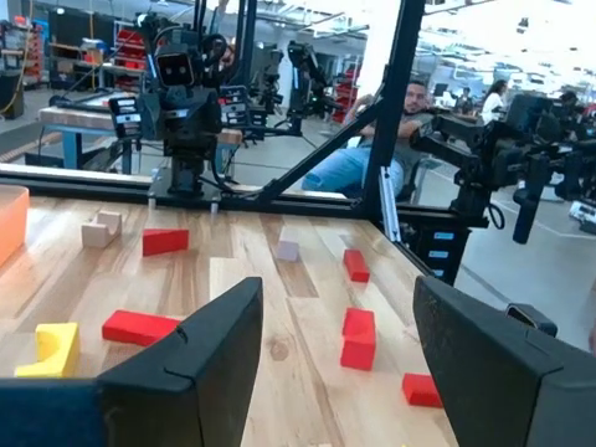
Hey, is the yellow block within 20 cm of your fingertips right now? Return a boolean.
false
